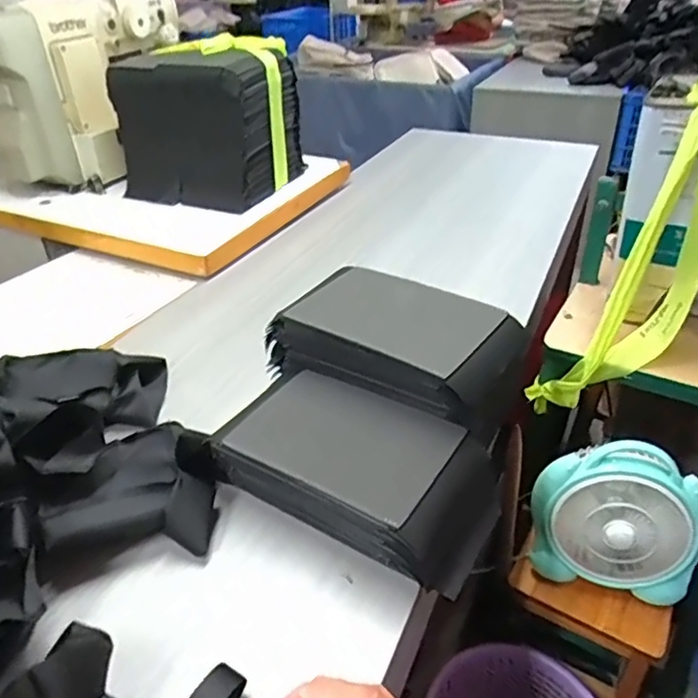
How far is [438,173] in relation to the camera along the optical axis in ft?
4.68

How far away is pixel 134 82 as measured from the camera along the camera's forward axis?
1.14 metres

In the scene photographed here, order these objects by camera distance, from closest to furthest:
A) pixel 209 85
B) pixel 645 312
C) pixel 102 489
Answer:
1. pixel 102 489
2. pixel 645 312
3. pixel 209 85

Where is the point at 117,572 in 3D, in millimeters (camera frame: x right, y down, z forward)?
(-237, 228, 610)

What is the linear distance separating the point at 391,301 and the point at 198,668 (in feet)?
1.47

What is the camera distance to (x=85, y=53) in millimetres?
1248

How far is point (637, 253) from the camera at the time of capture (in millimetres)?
809

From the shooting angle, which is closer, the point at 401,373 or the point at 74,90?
the point at 401,373

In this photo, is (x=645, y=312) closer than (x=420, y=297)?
No

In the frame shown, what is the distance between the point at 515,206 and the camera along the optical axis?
4.295 feet

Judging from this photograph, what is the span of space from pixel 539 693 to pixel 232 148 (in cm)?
112.5

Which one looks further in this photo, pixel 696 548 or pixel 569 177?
pixel 569 177

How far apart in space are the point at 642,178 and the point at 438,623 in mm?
757

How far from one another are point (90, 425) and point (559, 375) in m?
0.66

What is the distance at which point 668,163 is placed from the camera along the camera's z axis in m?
0.77

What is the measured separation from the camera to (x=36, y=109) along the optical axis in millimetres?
1230

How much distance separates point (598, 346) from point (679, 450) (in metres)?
0.74

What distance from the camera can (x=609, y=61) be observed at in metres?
2.29

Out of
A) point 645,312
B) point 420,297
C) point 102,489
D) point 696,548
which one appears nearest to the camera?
point 102,489

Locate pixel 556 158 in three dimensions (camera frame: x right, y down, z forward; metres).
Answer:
(0.502, -0.459, 1.445)

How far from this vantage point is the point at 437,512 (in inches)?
22.51

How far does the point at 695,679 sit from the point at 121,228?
4.806 ft

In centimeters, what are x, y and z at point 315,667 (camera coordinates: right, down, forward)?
(-3.4, 32.4, 60.9)
